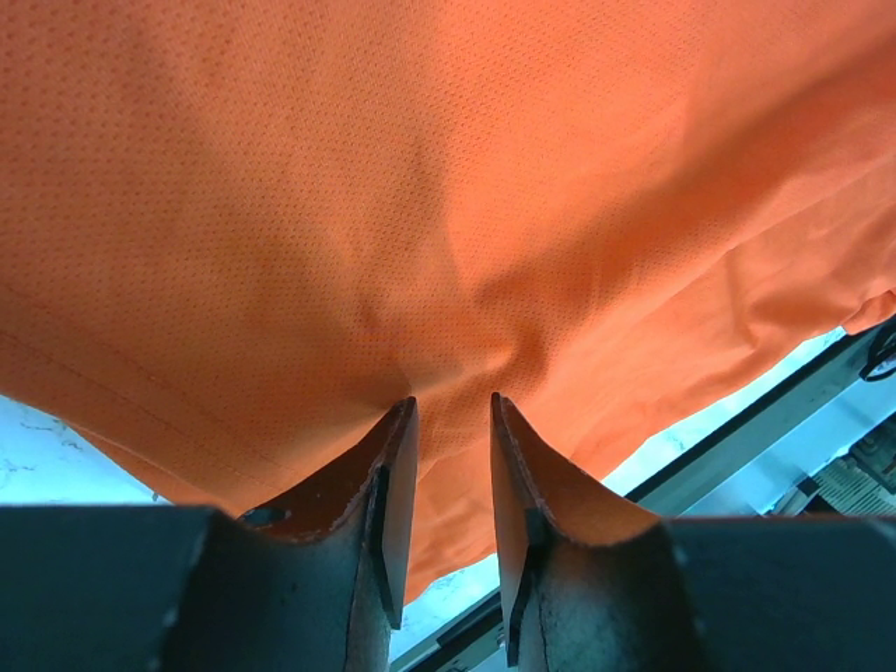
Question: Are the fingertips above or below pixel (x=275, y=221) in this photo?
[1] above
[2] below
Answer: 2

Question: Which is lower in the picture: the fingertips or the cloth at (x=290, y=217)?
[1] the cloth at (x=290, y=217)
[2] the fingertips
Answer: 2

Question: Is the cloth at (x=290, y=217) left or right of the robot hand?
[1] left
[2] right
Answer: 1

